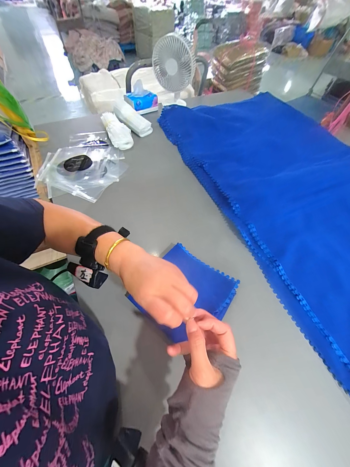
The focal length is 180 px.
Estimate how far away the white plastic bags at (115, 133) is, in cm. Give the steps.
Edges: (110, 112), (126, 150)
True span ≈ 17.1 cm
Apparent span = √((126 - 110)² + (150 - 112)²) = 41 px
Distance from the camera = focal length · true span / apparent span = 180 · 17.1 / 41 = 75.1 cm
